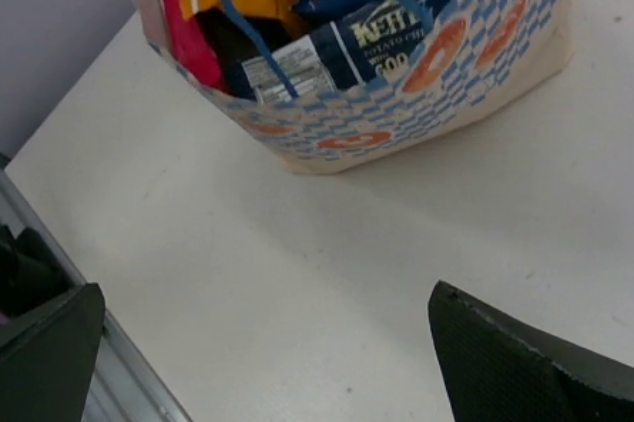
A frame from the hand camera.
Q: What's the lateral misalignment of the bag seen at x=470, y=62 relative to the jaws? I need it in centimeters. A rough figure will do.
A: 13cm to the right, approximately.
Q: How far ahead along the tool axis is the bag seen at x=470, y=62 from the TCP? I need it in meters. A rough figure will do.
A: 0.23m in the pointing direction.
